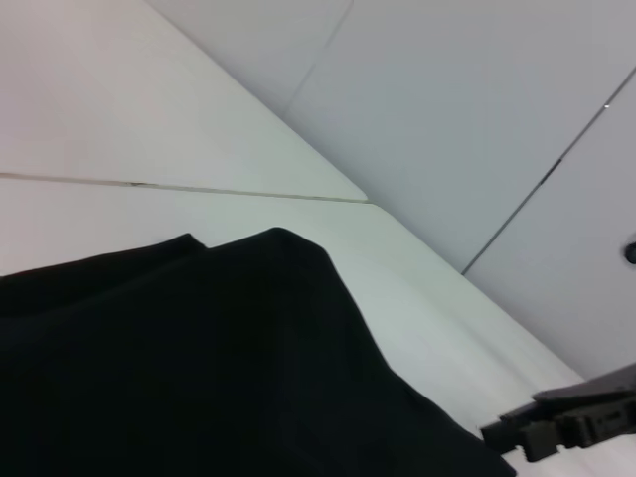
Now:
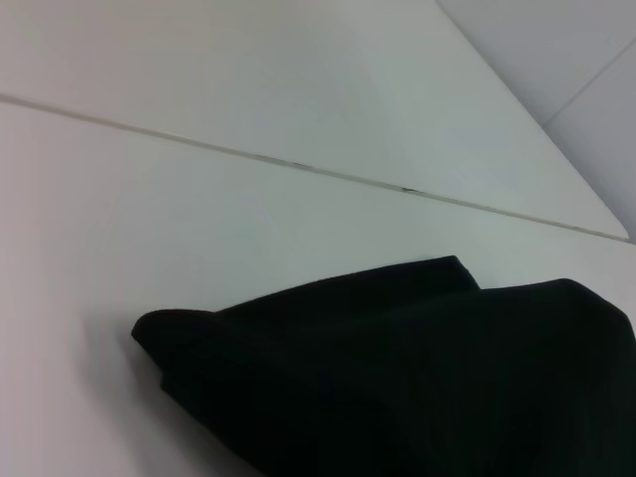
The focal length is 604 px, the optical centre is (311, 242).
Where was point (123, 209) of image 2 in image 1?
out of view
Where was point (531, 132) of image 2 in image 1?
[267, 122]
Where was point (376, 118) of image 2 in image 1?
[95, 123]
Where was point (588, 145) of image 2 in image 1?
[320, 127]
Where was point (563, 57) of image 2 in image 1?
[283, 52]
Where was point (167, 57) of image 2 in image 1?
out of view
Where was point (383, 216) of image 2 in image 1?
[108, 210]
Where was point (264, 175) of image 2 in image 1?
out of view
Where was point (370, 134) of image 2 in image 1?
[89, 138]
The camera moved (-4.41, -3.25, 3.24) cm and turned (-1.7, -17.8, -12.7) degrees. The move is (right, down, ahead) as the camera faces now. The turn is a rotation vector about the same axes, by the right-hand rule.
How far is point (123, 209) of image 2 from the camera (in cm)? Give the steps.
Match in image 1: out of view, so can't triangulate
Estimated depth ≈ 26.0 cm
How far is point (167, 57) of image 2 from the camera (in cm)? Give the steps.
Match in image 1: out of view, so can't triangulate
Estimated depth ≈ 36.5 cm
